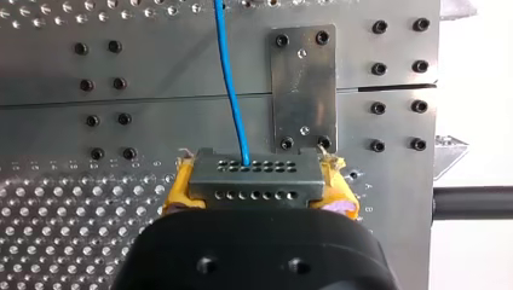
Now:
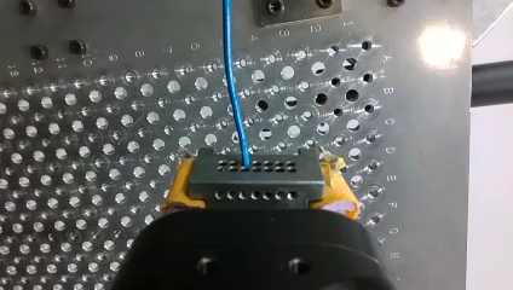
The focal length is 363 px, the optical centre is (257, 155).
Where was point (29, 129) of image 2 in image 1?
[79, 210]
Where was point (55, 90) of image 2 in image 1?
[105, 182]
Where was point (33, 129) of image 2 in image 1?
[82, 210]
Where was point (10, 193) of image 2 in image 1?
[55, 259]
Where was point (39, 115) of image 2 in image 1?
[89, 199]
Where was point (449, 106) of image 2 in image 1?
[417, 223]
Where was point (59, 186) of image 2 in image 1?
[98, 257]
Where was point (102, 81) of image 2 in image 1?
[145, 180]
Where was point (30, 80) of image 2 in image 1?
[86, 173]
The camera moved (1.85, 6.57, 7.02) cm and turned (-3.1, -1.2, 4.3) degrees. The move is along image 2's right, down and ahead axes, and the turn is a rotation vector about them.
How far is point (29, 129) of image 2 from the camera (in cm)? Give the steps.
In image 1: (79, 210)
Lens distortion: small
Corrected for the turn = (79, 210) rotated by (3.1, 1.2, -4.3) degrees = (93, 202)
Disparity in y = 202 - 129 = 73 px
Pixels from centre = 202 - 155 = 47 px
Depth = (focal length * move down - pixels from centre * move ahead) / disparity = (363 * 6.57 - 47 * 7.02) / 73 = (2384.91 - 329.94) / 73 = 2054.97 / 73 = 28.2 cm
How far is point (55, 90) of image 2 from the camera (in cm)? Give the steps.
In image 1: (105, 182)
Lens distortion: small
Corrected for the turn = (105, 182) rotated by (3.1, 1.2, -4.3) degrees = (116, 173)
Disparity in y = 173 - 90 = 83 px
Pixels from centre = 173 - 155 = 18 px
Depth = (focal length * move down - pixels from centre * move ahead) / disparity = (363 * 6.57 - 18 * 7.02) / 83 = (2384.91 - 126.36) / 83 = 2258.55 / 83 = 27.2 cm
